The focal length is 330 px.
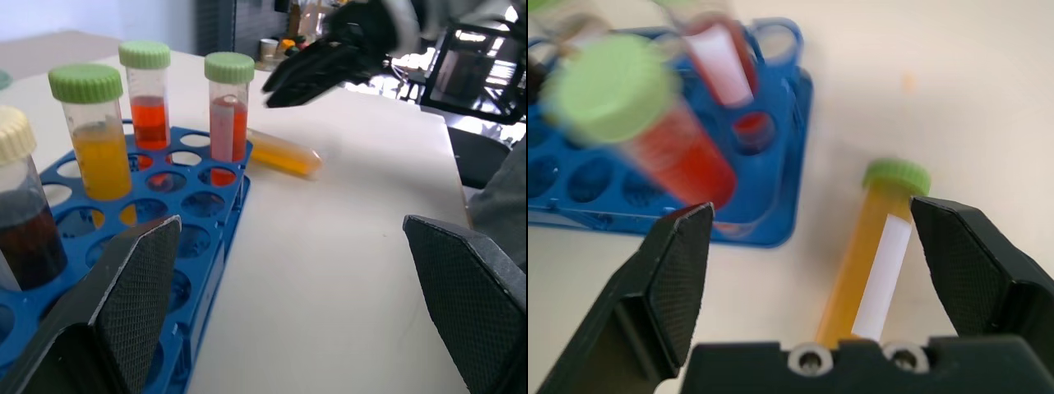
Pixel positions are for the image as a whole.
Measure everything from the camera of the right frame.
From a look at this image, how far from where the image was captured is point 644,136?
10.3 cm

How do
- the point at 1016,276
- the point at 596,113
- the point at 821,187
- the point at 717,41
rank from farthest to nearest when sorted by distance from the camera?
the point at 821,187 → the point at 717,41 → the point at 596,113 → the point at 1016,276

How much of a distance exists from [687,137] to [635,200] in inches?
2.83

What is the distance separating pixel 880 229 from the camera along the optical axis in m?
0.159

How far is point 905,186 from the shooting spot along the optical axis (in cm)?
16.5

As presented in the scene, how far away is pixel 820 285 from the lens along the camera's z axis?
178mm

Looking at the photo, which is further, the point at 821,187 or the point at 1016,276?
the point at 821,187

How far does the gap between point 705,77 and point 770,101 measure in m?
0.038

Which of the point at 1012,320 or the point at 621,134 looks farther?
the point at 621,134

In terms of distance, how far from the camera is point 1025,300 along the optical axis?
0.062 m

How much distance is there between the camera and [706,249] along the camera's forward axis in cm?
9.7

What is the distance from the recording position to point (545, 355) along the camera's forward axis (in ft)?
0.613

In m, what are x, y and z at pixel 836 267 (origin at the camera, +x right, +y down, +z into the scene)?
(0.026, 0.040, 0.180)

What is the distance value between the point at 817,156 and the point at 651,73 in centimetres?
12.6

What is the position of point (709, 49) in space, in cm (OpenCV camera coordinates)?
(-4.0, -7.3, 16.3)

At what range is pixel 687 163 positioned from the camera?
126mm

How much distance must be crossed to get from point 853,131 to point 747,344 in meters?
0.175
